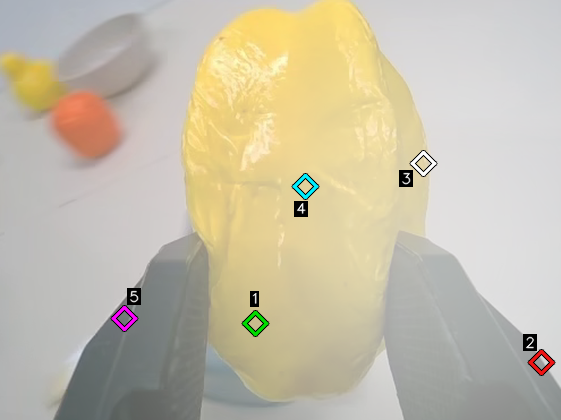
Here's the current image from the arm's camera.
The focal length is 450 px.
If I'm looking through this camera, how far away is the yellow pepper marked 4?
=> About 0.082 metres
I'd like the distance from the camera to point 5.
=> About 0.065 metres
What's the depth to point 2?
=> About 0.062 metres
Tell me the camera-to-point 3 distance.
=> About 0.100 metres
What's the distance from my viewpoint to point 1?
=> About 0.084 metres
